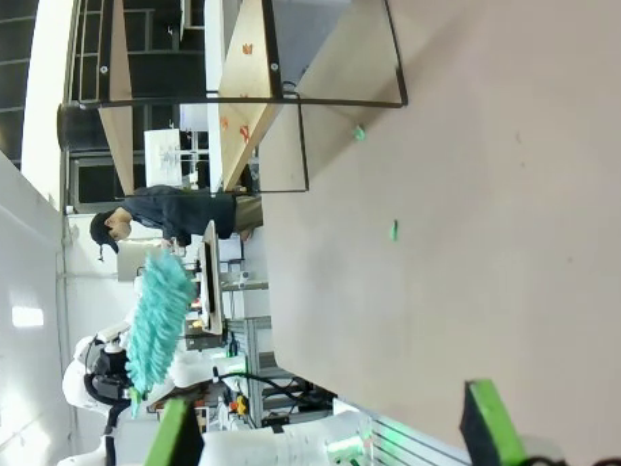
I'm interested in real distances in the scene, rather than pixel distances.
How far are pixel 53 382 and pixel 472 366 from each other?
5136mm

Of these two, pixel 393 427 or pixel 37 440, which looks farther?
pixel 37 440

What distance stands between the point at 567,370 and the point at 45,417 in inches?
195.09

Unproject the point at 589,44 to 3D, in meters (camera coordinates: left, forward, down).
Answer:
(-0.205, 0.303, -0.139)

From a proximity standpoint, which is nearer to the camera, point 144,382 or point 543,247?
point 543,247

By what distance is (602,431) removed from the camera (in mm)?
298

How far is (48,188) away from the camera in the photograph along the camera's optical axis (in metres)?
4.774

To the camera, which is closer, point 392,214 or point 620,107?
point 620,107

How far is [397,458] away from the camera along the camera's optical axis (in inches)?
33.24

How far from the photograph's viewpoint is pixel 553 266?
36.0cm

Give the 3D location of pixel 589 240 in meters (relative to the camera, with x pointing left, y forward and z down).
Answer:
(-0.204, 0.323, 0.003)

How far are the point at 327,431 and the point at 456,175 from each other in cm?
72.3

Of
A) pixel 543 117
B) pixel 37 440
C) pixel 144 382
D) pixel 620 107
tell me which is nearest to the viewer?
pixel 620 107

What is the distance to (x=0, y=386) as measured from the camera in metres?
3.175

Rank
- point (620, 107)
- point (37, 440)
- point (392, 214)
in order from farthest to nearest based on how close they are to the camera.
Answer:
point (37, 440) > point (392, 214) > point (620, 107)

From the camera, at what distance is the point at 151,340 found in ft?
2.404

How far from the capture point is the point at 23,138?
15.555 feet

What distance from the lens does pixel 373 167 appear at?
66.4 centimetres

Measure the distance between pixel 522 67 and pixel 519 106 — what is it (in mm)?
34

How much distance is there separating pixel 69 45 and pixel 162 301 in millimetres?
5415

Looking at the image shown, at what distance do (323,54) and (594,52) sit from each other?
555 mm

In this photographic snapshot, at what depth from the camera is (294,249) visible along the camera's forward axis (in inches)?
40.72

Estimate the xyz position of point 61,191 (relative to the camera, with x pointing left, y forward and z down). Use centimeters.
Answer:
(268.6, 489.4, -48.2)
